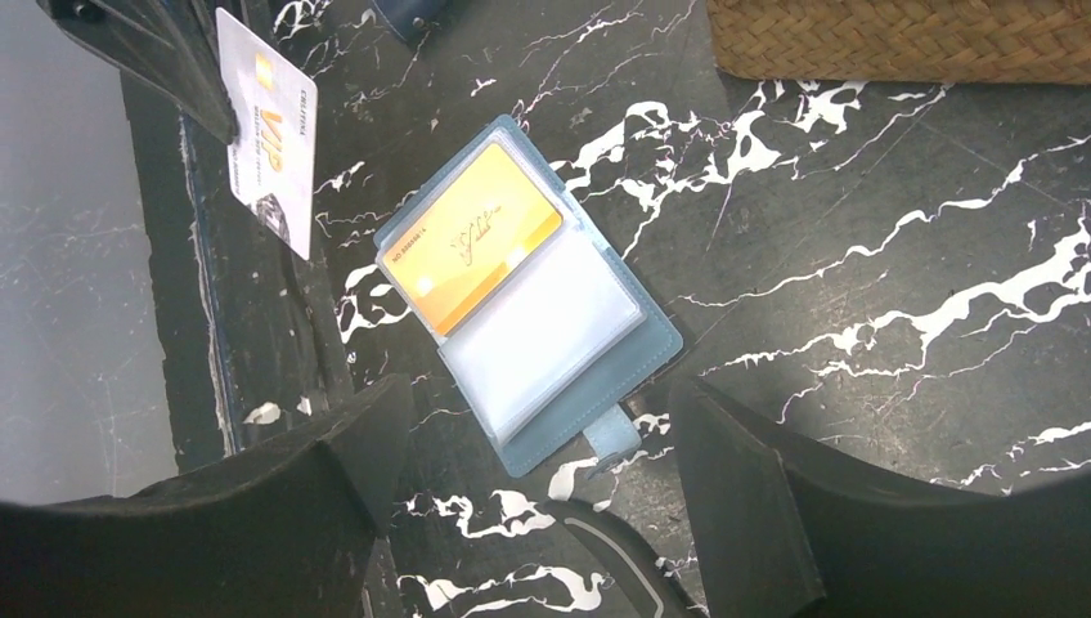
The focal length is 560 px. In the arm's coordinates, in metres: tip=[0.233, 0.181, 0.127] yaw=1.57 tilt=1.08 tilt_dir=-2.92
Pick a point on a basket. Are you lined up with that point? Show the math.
Basket: pixel (782, 39)
Spot straight below the gripper: (614, 390)
Error right in the picture ≈ 0.078 m
Error up in the picture ≈ 0.130 m
Picture right, in the arm's axes = (cos(yaw), sin(yaw)) = (cos(1.57), sin(1.57)) = (0.001, 1.000)
Picture up, in the arm's axes = (-sin(yaw), cos(yaw)) = (-1.000, 0.001)
Move = error right × picture right + error up × picture up = 0.078 × (0.001, 1.000) + 0.130 × (-1.000, 0.001) = (-0.130, 0.078) m
New position = tip + move = (0.233, 0.181) + (-0.130, 0.078) = (0.103, 0.259) m
Length of the move = √((-0.130)² + 0.078²) = 0.152 m
Lined up (within 0.02 m)? 0.152 ≥ 0.02, so no
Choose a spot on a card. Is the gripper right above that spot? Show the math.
Card: pixel (490, 219)
Spot straight below the gripper: (614, 390)
Error right in the picture ≈ -0.058 m
Error up in the picture ≈ 0.084 m
Picture right, in the arm's axes = (cos(yaw), sin(yaw)) = (cos(1.57), sin(1.57)) = (0.001, 1.000)
Picture up, in the arm's axes = (-sin(yaw), cos(yaw)) = (-1.000, 0.001)
Move = error right × picture right + error up × picture up = -0.058 × (0.001, 1.000) + 0.084 × (-1.000, 0.001) = (-0.084, -0.058) m
New position = tip + move = (0.233, 0.181) + (-0.084, -0.058) = (0.149, 0.123) m
Length of the move = √((-0.084)² + (-0.058)²) = 0.102 m
Lined up (within 0.02 m)? 0.102 ≥ 0.02, so no
